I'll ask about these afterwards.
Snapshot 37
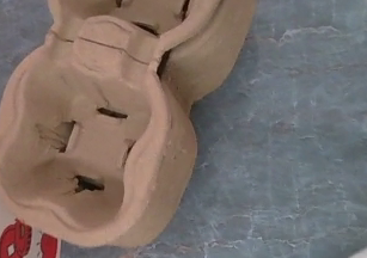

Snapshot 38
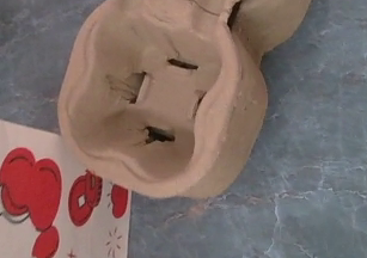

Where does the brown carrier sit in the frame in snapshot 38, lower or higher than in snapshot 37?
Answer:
Higher
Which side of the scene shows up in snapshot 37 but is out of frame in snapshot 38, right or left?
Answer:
Right
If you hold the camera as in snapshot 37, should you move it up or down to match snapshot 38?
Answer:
Down
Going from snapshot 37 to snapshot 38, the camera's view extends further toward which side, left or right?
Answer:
Left
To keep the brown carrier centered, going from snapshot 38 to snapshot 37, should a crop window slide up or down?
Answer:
Down
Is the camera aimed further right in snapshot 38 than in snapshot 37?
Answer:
No
